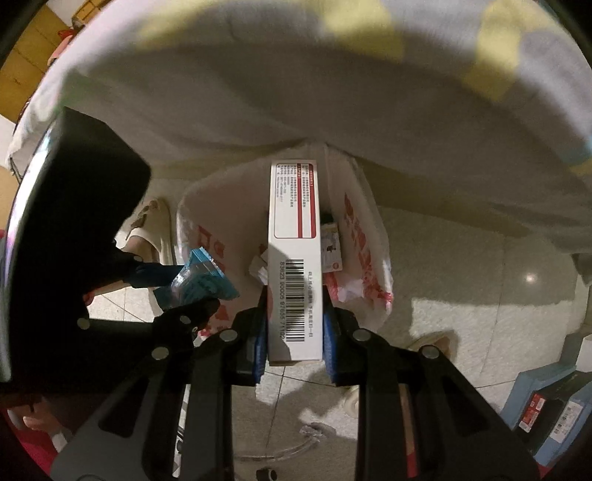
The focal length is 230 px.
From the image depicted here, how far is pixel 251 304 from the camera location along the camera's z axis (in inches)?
13.49

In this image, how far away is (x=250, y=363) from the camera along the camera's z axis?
6.6 centimetres

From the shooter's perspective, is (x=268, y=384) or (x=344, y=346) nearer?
(x=344, y=346)

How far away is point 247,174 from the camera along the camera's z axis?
0.26 metres

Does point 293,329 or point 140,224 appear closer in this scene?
point 293,329

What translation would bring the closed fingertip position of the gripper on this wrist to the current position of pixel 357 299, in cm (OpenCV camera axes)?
(7.8, 4.4, 15.0)

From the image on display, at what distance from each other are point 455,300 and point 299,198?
0.47 m

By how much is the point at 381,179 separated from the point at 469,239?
307 millimetres

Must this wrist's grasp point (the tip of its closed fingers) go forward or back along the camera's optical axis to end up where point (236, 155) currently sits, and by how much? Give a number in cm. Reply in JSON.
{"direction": "forward", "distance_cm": 15.2}

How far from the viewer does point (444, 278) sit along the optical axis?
0.41 m

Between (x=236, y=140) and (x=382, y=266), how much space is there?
7.94 inches

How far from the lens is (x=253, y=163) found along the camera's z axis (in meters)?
0.25

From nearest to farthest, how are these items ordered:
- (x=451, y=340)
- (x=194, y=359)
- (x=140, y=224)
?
(x=194, y=359) < (x=451, y=340) < (x=140, y=224)

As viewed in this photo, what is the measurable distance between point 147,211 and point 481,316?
836 mm

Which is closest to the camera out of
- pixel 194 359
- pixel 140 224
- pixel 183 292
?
pixel 194 359

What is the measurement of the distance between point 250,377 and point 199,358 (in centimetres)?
1.8

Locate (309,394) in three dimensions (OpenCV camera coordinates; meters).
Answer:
(0.029, 0.337, 0.407)

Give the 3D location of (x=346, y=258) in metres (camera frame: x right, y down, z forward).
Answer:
(0.083, 0.034, 0.370)

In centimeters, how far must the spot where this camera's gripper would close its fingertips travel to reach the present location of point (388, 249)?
13.8

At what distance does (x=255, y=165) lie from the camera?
253 millimetres

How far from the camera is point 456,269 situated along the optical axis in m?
0.40

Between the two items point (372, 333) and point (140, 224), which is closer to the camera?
point (372, 333)

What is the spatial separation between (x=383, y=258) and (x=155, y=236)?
47.0 cm

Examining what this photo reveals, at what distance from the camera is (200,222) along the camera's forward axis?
0.936ft

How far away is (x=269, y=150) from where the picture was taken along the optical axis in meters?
0.25

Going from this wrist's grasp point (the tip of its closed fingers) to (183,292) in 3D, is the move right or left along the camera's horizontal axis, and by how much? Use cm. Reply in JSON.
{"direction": "left", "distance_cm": 7.3}

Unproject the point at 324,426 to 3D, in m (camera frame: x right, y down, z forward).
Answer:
(0.066, 0.432, 0.385)
